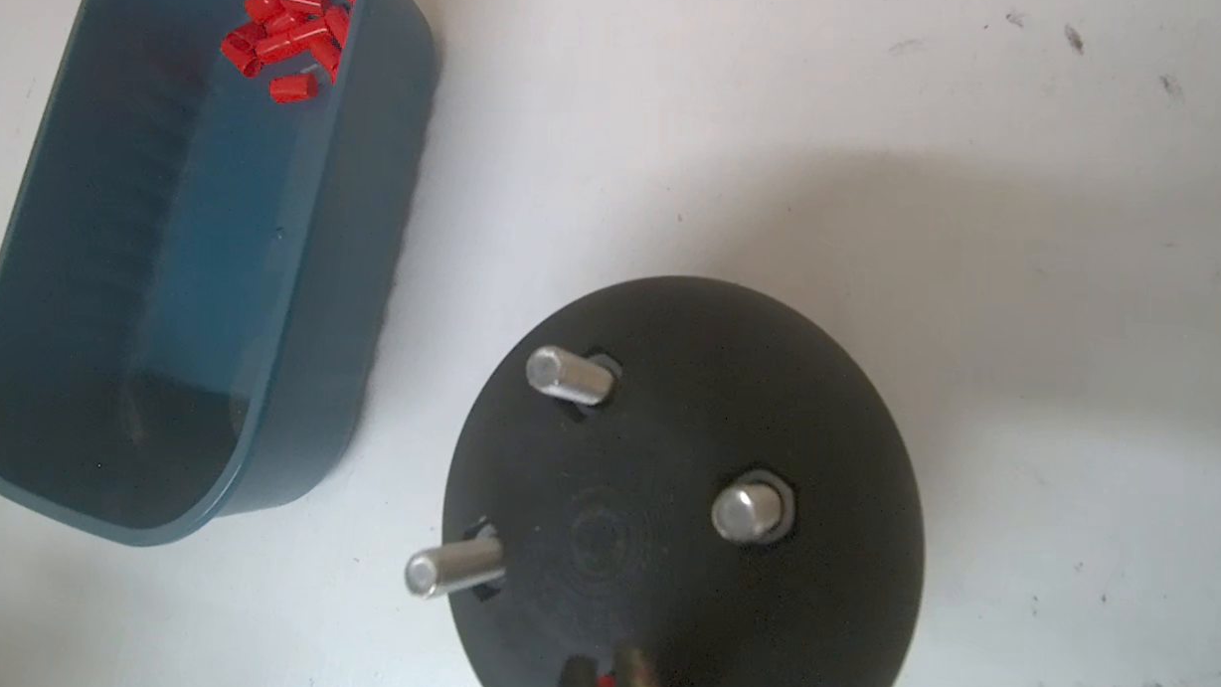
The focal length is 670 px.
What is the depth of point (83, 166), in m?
0.307
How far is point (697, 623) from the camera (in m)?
0.121
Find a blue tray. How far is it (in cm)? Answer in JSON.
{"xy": [184, 308], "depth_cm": 33.5}
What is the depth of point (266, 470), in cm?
24.1
